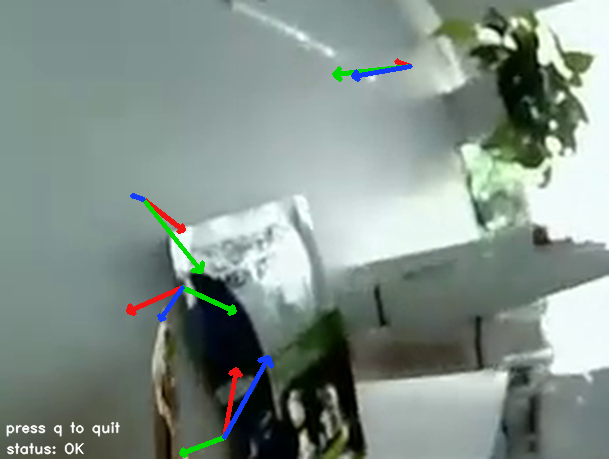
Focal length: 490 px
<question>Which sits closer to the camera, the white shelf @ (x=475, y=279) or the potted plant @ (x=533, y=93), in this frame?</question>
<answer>That's the white shelf.</answer>
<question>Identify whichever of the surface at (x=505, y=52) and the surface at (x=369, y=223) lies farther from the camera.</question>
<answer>The surface at (x=505, y=52) is further.</answer>
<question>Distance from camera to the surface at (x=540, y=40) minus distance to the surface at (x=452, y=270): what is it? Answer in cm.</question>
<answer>The surface at (x=540, y=40) is 73.8 cm farther back.</answer>
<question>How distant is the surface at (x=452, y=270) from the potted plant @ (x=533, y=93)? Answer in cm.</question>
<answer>About 90.3 cm.</answer>
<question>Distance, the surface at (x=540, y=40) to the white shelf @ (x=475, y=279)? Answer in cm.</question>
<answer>About 99.5 cm, straight-line.</answer>
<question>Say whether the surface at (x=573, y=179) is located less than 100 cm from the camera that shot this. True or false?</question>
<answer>false</answer>
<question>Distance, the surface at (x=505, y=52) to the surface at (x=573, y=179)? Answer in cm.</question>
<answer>They're about 165.2 cm apart.</answer>
